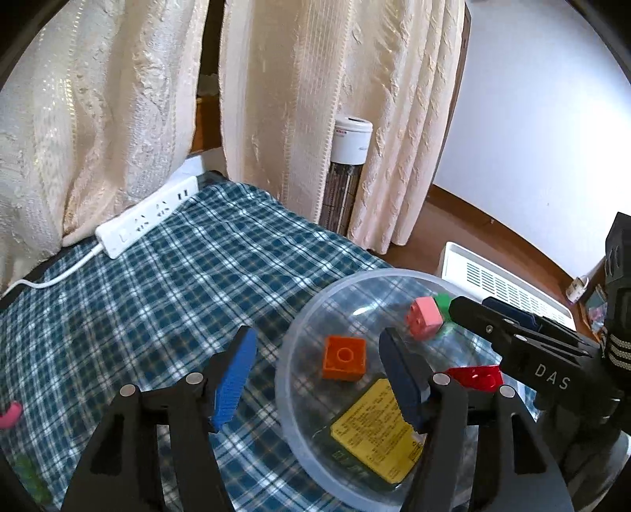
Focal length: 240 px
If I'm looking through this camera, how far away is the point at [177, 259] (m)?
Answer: Approximately 0.261 metres.
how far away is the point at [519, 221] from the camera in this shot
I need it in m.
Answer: The depth is 1.787 metres.
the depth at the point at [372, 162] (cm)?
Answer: It's about 71.9 centimetres away.
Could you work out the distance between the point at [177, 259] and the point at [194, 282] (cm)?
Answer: It comes to 5.0 centimetres.
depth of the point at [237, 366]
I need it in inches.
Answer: That's 3.4 inches.
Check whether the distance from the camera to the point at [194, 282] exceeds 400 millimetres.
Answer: no
